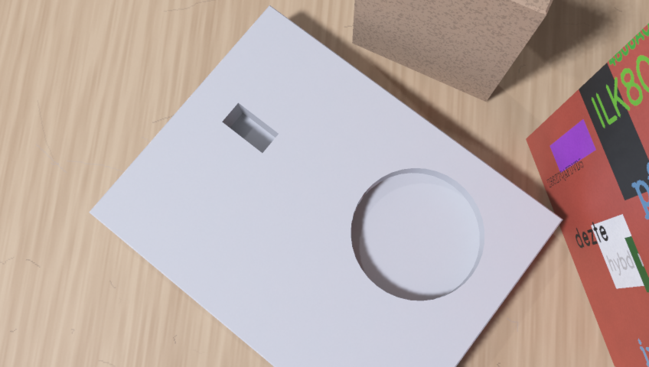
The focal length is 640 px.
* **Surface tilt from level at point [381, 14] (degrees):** 90
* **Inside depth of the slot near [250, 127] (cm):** 1.3
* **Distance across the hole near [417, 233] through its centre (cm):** 5.0
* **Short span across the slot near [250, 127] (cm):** 1.0
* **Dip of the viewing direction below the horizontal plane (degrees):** 78
